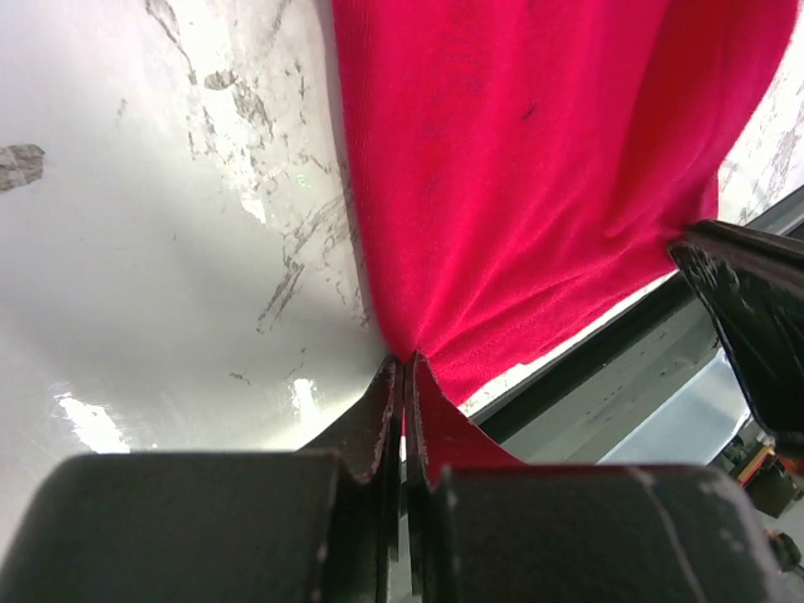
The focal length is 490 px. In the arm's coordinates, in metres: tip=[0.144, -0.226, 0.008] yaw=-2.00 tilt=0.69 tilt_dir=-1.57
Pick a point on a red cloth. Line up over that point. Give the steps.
Red cloth: at (537, 141)
Spot straight below the gripper: (398, 360)
Offset right in the picture ~ 0.044 m
Offset up in the picture ~ 0.060 m
Picture right, in the arm's axes = (cos(yaw), sin(yaw)) = (cos(-2.00), sin(-2.00)) = (-0.416, -0.909)
Picture up, in the arm's axes = (-sin(yaw), cos(yaw)) = (0.909, -0.416)
Move = offset right * picture right + offset up * picture up = 0.044 * (-0.416, -0.909) + 0.060 * (0.909, -0.416) = (0.036, -0.065) m
Target = tip + move = (0.144, -0.226) + (0.036, -0.065) = (0.180, -0.291) m
Length of the move = sqrt(0.036**2 + (-0.065)**2) = 0.074 m
Lined up to begin with (within 0.02 m)? 0.074 >= 0.02, so no
